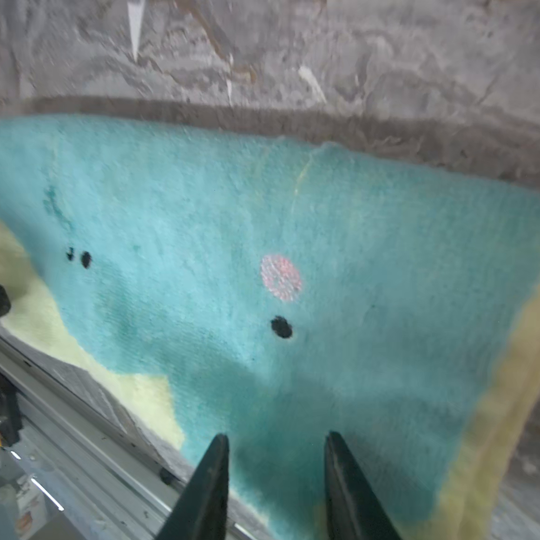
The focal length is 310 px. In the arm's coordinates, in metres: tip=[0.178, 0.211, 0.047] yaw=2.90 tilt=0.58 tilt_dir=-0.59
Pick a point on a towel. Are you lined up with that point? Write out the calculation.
Towel: at (284, 289)
Spot straight below the gripper: (320, 388)
Error right in the picture: about -0.007 m
Error up in the picture: about 0.042 m
Picture right, in the arm's axes = (cos(yaw), sin(yaw)) = (cos(2.90), sin(2.90)) = (-0.971, 0.239)
Picture up, in the arm's axes = (-sin(yaw), cos(yaw)) = (-0.239, -0.971)
Move = error right * picture right + error up * picture up = -0.007 * (-0.971, 0.239) + 0.042 * (-0.239, -0.971) = (-0.003, -0.042) m
New position = tip + move = (0.178, 0.211) + (-0.003, -0.042) = (0.175, 0.169) m
Length of the move = sqrt((-0.003)^2 + (-0.042)^2) = 0.042 m
Lined up (within 0.02 m)? 0.042 >= 0.02, so no
